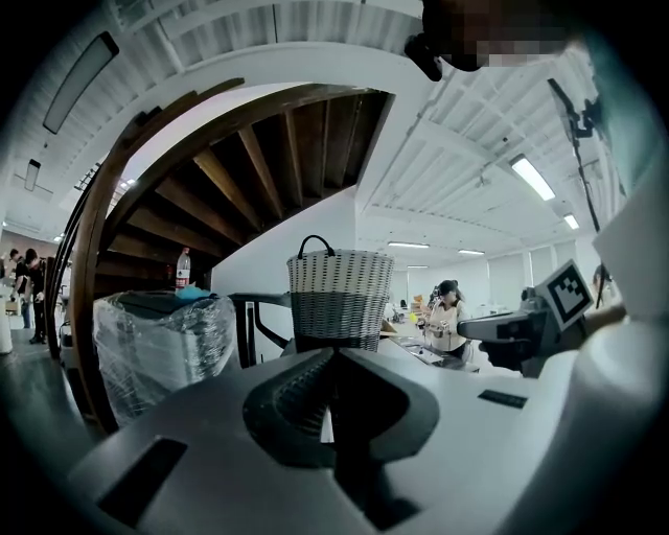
[request] What depth would a depth sensor at the camera report for the point at (433, 162), in centimetres?
[reply] 152 centimeters.
[request] Would you say the point at (390, 274) is behind the point at (436, 276), depth-wise, from the camera's view? Reply YES or NO.
[reply] NO.
[request] Along the viewing direction, how far away is the point at (422, 231), in centimetres?
[reply] 345 centimeters.
[request] Quick sanity check: the point at (362, 211) more than 120 centimeters out from the camera? Reply YES or NO.
[reply] YES.
